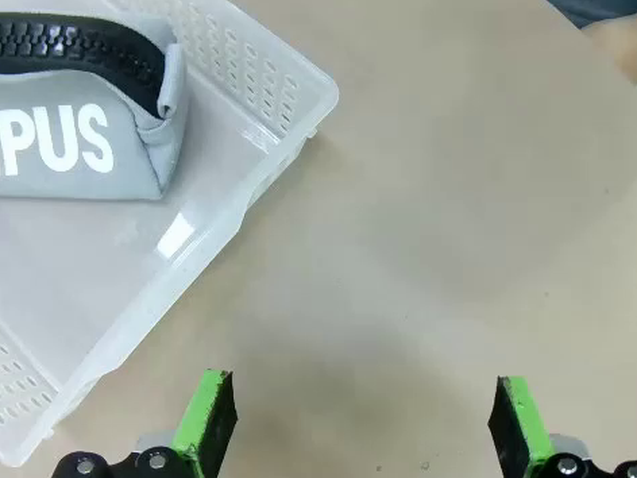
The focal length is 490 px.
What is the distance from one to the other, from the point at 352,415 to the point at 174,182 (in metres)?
0.152

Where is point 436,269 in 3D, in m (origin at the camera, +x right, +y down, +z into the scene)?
(0.060, 0.015, 0.245)

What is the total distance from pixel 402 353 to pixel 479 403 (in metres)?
0.048

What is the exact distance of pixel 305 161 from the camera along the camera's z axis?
256 mm

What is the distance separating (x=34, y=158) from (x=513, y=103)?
0.868 feet

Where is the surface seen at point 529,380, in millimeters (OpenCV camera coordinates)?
(110, 73, 233)

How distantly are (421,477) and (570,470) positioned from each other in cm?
15.5

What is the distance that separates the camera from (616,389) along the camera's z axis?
230 millimetres

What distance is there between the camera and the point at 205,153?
0.258 metres

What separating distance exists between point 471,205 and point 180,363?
0.171 metres

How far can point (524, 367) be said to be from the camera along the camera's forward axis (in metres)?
0.234

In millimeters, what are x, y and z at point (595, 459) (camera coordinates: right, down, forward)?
(153, 123, 224)

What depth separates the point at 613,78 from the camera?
0.264 metres

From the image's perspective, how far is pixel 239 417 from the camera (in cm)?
23.4

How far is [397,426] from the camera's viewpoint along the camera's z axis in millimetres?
232

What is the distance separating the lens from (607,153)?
10.05 inches

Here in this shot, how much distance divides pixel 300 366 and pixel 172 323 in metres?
0.070

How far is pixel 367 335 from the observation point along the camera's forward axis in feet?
0.783

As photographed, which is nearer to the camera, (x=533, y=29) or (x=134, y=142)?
(x=134, y=142)
